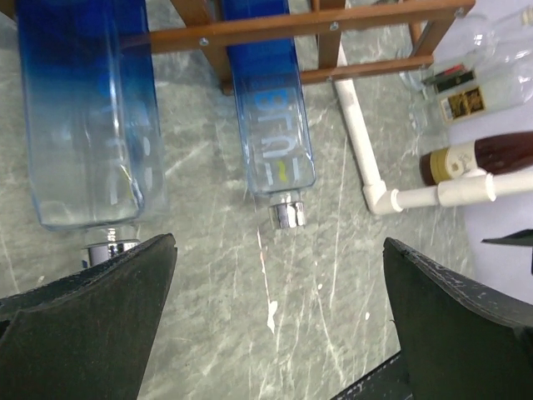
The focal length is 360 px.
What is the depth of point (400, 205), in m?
0.509
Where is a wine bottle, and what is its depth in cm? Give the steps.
Location: (503, 89)
Opposite edges: (496, 70), (510, 107)
Apparent span = √((510 − 496)² + (107 − 70)²) = 40 px
Actual span ≈ 6.7 cm
Distance from the camera = focal length × actual span ÷ apparent span = 360 × 6.7 ÷ 40 = 60.3 cm
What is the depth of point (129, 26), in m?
0.229
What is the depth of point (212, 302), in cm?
34.4
